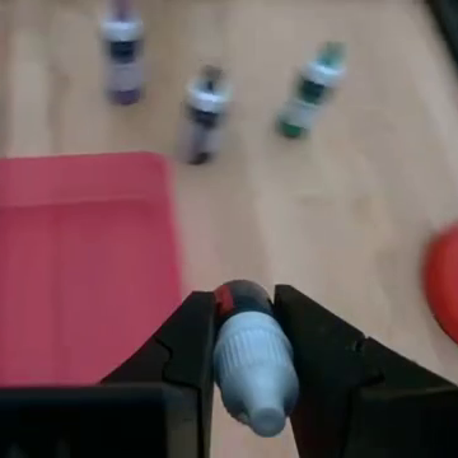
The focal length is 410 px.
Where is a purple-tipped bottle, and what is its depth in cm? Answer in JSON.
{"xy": [121, 23], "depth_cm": 34.1}
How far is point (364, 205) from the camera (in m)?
0.420
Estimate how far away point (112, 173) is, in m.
0.373
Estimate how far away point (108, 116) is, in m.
0.416
